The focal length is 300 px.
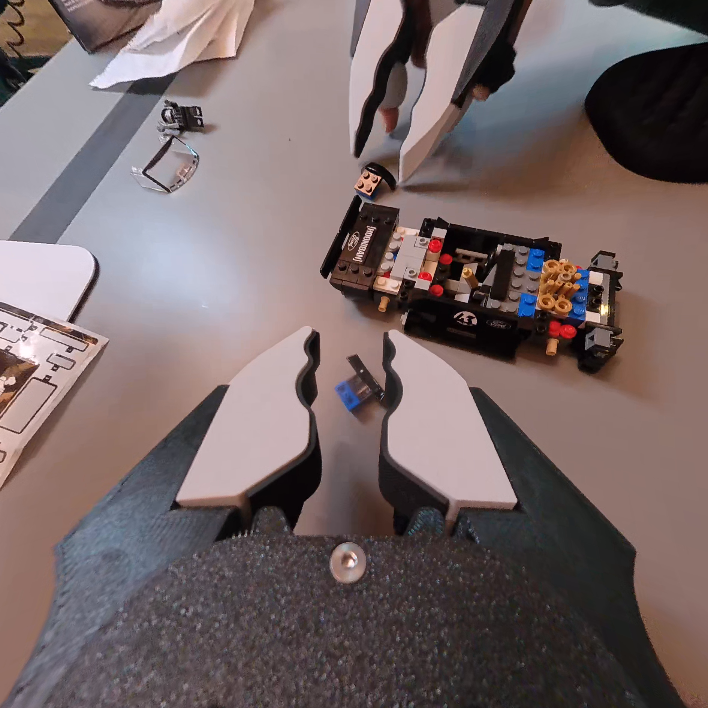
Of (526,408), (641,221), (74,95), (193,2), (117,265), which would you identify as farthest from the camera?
(74,95)

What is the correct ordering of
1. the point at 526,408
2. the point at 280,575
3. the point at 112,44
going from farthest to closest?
the point at 112,44, the point at 526,408, the point at 280,575

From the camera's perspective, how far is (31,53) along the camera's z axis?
1835mm

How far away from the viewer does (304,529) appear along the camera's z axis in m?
0.154

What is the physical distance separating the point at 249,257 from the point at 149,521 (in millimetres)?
200

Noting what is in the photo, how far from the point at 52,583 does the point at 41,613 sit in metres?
0.013

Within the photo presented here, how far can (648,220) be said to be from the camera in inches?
7.97

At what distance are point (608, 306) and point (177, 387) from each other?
251 millimetres

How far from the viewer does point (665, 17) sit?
226mm

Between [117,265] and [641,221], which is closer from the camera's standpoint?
[641,221]

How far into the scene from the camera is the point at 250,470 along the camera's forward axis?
0.221 feet

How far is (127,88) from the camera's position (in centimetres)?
32.9

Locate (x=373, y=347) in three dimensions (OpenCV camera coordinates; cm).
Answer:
(1.2, -0.4, 18.8)

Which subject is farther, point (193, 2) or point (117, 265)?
point (193, 2)

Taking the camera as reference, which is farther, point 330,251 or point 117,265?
point 117,265

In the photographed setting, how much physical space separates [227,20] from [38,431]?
44.6cm

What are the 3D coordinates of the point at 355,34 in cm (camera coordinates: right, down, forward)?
(0.1, -21.3, 20.2)

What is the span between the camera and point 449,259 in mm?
188

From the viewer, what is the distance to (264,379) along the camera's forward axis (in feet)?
0.310

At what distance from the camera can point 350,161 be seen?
252 millimetres

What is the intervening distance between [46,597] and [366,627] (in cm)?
21.0

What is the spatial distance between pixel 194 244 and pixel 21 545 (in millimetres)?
209

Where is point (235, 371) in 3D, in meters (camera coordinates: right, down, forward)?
(-0.075, 0.011, 0.191)
